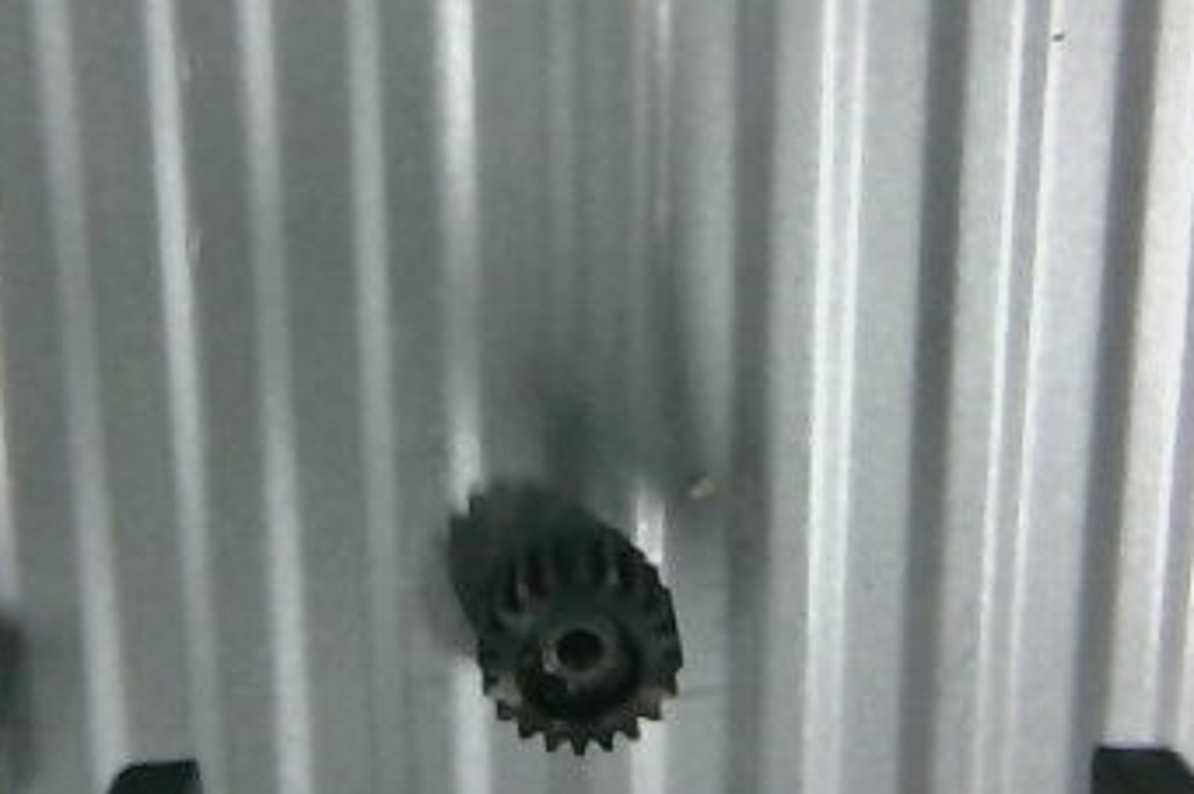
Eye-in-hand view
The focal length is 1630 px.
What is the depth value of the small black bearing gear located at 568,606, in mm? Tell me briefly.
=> The small black bearing gear located at 568,606 appears at a camera distance of 170 mm.
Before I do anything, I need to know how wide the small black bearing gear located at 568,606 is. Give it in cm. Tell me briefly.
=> The small black bearing gear located at 568,606 measures 2.0 cm across.
